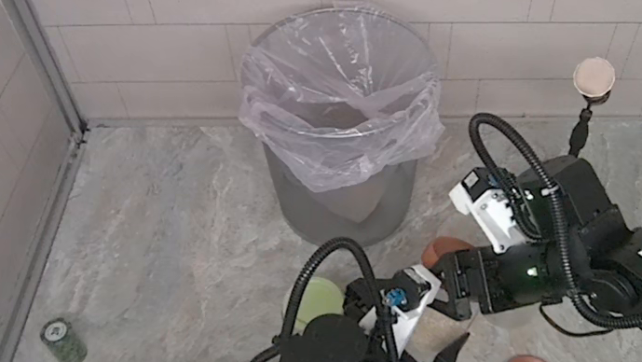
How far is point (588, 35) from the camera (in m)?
1.145
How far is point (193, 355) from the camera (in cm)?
93.8
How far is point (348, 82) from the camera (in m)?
1.017
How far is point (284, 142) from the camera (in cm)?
88.0
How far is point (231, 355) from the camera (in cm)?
94.3
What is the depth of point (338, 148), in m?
0.843
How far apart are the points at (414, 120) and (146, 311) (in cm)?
47.2
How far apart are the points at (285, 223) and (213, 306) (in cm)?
17.1
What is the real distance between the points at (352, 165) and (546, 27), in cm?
45.8
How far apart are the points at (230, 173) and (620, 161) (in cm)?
66.4
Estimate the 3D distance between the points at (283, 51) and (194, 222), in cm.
31.5
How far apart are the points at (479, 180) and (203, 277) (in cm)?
50.1
